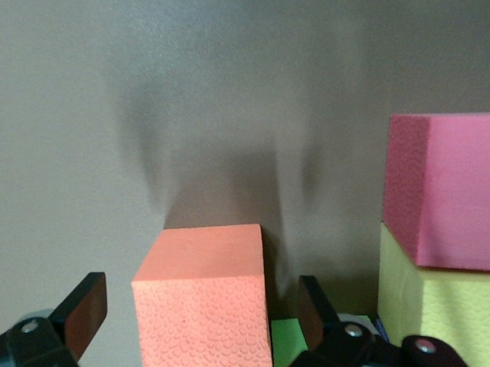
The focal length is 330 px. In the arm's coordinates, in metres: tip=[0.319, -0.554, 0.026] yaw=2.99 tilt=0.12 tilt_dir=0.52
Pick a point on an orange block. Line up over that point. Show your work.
Orange block: pixel (204, 296)
Where the gripper would land: (203, 292)
Offset right in the image ≈ 0.005 m
Offset up in the image ≈ 0.012 m
Image right, in the arm's axes = (cos(yaw), sin(yaw)) = (cos(2.99), sin(2.99)) = (-0.989, 0.151)
Image up, in the arm's axes = (-sin(yaw), cos(yaw)) = (-0.151, -0.989)
Move = offset right · image right + offset up · image up = 0.005 · (-0.989, 0.151) + 0.012 · (-0.151, -0.989) = (-0.007, -0.011) m
New position = tip + move = (0.319, -0.554) + (-0.007, -0.011) = (0.312, -0.565) m
Length of the move = √((-0.007)² + (-0.011)²) = 0.013 m
Lined up before the move (within 0.02 m)? 0.013 < 0.02, so yes
